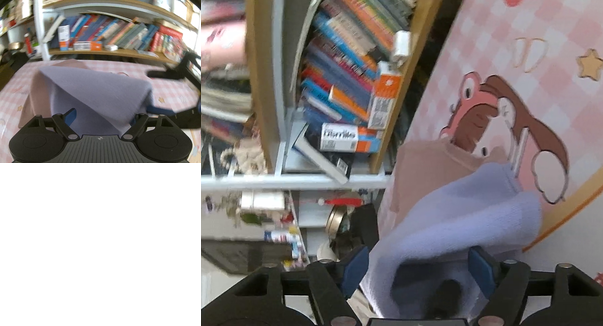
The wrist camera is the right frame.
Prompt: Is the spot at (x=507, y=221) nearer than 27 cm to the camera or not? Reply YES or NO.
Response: YES

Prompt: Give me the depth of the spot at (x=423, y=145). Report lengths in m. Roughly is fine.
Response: 0.42 m

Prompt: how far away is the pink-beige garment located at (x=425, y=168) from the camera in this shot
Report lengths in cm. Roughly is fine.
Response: 41 cm

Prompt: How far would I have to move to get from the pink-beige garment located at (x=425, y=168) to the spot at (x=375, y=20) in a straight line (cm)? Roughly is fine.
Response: 29 cm

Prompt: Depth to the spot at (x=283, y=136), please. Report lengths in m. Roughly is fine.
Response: 0.68 m

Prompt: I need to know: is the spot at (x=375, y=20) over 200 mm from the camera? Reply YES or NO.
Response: YES

